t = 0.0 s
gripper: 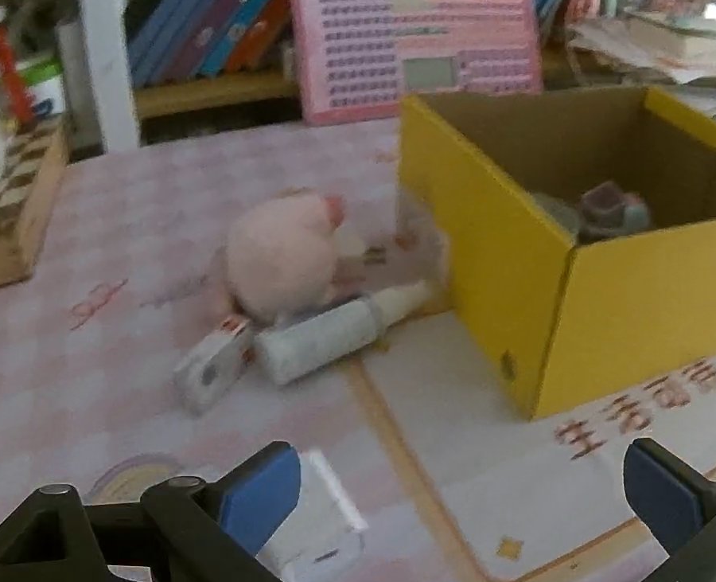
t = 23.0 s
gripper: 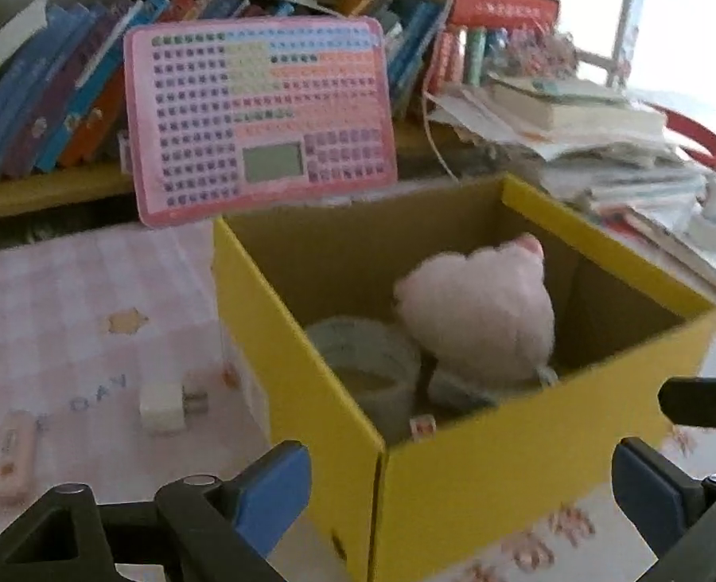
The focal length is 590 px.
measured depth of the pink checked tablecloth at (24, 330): 447 millimetres
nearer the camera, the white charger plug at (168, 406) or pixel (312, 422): Pixel (312, 422)
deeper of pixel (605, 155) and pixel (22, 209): Pixel (605, 155)
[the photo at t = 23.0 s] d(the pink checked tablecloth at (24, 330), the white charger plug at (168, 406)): 192 millimetres
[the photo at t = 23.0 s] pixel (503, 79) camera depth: 809 millimetres
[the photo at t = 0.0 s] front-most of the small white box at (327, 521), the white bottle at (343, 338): The small white box
